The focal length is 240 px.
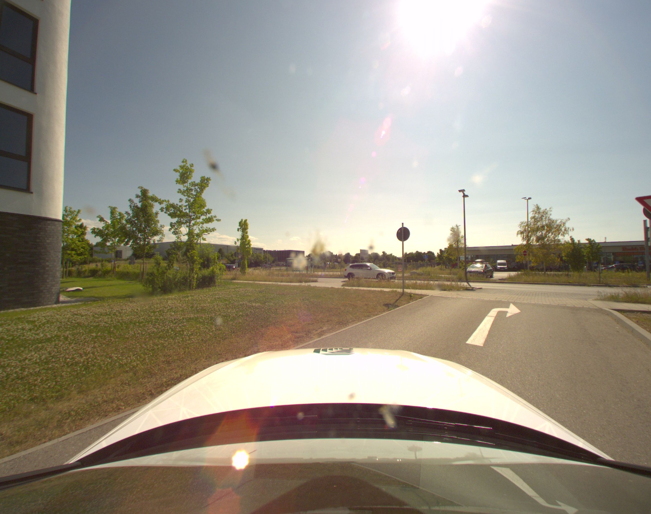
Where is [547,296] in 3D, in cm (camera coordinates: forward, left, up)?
(990, -884, -166)

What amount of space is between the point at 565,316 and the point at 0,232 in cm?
1565

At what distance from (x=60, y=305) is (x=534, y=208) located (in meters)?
38.5

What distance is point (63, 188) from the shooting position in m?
8.69

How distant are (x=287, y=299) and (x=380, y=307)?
324 centimetres

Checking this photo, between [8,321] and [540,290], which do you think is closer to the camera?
[8,321]

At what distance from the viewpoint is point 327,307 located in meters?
7.37

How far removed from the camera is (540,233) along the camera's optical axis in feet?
91.8

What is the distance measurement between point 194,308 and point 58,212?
21.4 ft

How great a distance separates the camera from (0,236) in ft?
23.6

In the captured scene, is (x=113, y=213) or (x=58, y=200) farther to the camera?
(x=113, y=213)

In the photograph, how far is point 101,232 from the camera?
20.7 m

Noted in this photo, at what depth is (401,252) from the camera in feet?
32.3

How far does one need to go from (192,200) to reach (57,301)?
6884 mm

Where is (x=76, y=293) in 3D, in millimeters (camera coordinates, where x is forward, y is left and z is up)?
(11108, 11536, -1717)

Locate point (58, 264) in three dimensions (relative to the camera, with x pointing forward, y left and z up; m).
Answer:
(8.42, 9.39, -0.32)

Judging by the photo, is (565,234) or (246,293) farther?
(565,234)

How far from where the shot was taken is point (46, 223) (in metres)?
8.02

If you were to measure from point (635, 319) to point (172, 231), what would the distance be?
54.9ft

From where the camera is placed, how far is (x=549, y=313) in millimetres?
6245

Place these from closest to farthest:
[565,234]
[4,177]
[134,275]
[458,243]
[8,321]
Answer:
[8,321] → [4,177] → [134,275] → [565,234] → [458,243]

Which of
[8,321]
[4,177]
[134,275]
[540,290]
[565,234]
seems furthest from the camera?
[565,234]

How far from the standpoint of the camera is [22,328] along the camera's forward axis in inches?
192
